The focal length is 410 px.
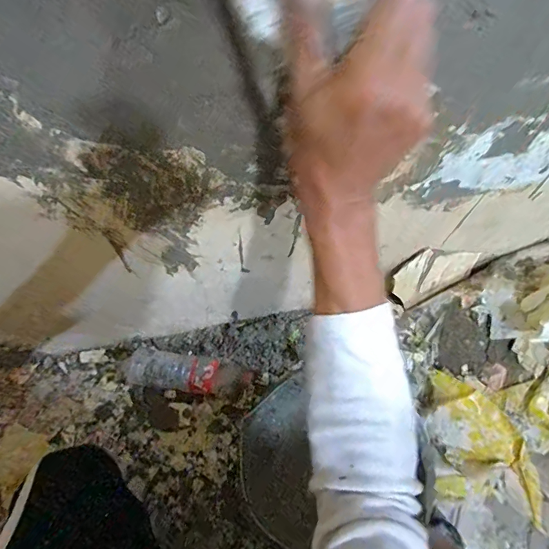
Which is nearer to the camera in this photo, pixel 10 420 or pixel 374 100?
pixel 374 100

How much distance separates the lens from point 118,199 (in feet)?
1.402

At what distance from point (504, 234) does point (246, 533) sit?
2.213ft

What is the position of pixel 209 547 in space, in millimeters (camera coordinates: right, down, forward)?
(-108, 461, 702)

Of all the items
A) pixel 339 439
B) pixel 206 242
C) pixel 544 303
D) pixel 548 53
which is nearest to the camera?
pixel 339 439

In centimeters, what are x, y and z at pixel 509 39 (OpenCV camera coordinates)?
(19.6, -19.6, 33.9)

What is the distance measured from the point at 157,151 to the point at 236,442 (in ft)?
1.817

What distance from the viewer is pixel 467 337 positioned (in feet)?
2.529

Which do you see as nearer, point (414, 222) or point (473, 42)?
point (473, 42)

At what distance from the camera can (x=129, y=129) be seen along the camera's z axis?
0.347m

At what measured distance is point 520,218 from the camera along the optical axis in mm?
650

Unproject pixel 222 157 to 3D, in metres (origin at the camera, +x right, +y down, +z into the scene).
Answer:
(-0.050, -0.112, 0.396)

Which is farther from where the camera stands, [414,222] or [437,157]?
[414,222]

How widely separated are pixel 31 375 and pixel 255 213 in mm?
592

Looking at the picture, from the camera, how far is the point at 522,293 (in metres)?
0.721

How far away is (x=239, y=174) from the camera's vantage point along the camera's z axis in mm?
424

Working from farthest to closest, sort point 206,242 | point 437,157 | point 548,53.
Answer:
1. point 206,242
2. point 437,157
3. point 548,53

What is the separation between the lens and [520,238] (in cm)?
73.5

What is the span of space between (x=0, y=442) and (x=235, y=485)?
0.423 m

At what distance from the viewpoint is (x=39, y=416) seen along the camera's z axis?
0.771 m

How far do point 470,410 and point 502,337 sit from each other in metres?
0.150

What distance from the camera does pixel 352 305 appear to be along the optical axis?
307mm

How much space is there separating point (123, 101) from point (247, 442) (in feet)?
2.007
